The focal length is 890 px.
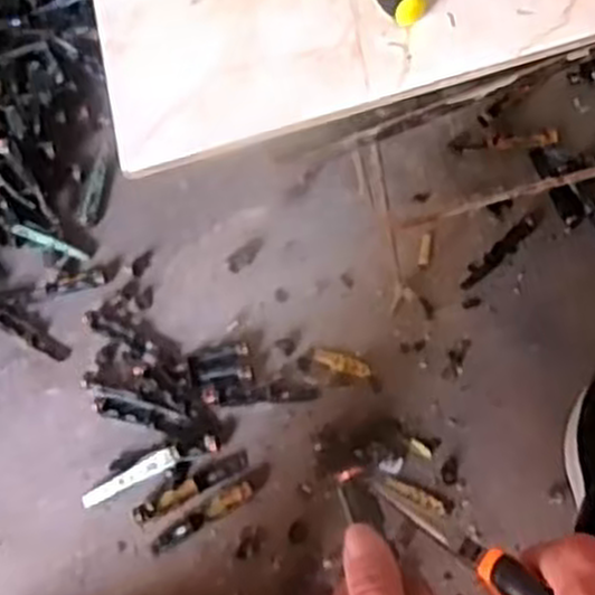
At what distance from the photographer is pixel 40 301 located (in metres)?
0.960

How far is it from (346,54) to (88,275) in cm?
53.7

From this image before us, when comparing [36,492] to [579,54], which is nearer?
[579,54]

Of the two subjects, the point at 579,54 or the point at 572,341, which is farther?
the point at 572,341

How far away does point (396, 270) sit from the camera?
2.915 feet

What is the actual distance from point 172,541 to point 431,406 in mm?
258

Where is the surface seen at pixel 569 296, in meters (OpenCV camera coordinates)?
(0.270, 0.000, 0.864)

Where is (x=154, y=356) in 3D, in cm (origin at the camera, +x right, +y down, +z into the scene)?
(-13.6, 5.4, 91.9)

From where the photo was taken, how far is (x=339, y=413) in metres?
0.868

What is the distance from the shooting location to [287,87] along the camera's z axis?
0.494 metres

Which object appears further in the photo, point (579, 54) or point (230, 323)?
point (230, 323)

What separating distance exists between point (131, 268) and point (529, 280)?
0.411m

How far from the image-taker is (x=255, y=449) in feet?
2.866

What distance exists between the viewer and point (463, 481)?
82.3 centimetres

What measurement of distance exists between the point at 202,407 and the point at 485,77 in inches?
19.84

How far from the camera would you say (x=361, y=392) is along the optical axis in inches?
34.17

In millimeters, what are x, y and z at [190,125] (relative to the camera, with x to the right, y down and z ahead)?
(-57, -95, 493)

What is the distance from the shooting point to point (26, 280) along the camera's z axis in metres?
0.975

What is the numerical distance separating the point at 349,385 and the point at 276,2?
17.48 inches

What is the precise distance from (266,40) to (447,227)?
1.486ft

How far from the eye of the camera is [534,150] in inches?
36.10
